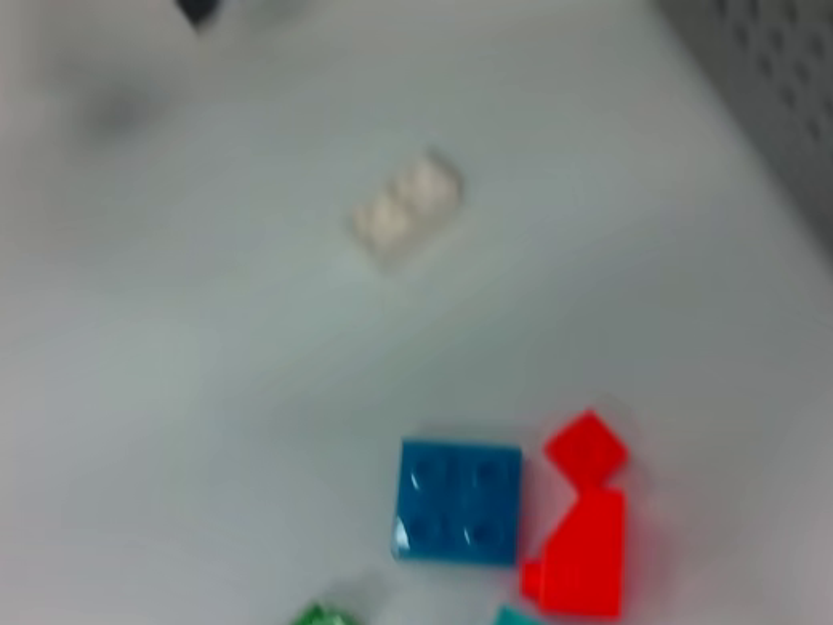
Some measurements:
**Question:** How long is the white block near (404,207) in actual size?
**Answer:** My estimate is 3.7 cm.

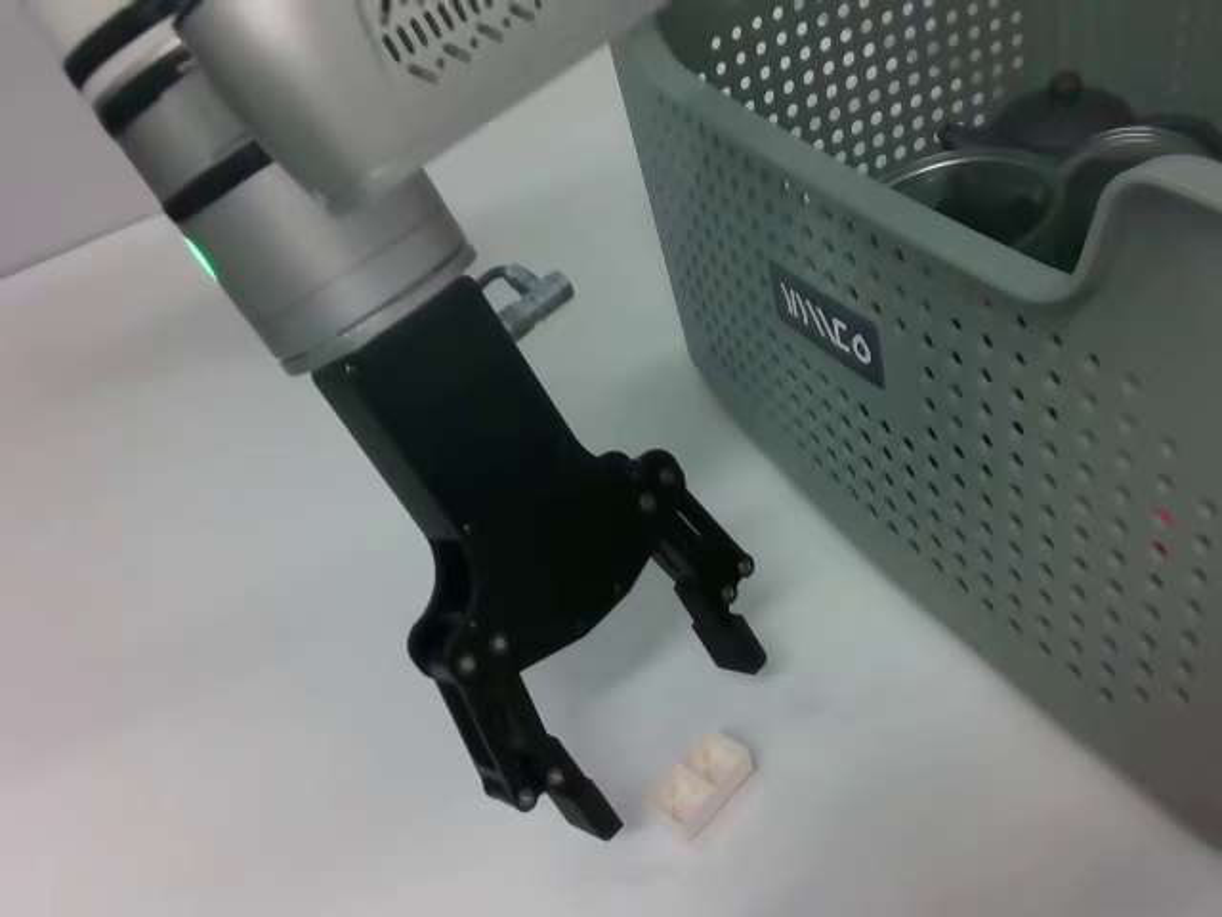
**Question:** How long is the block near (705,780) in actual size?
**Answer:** My estimate is 3.0 cm.

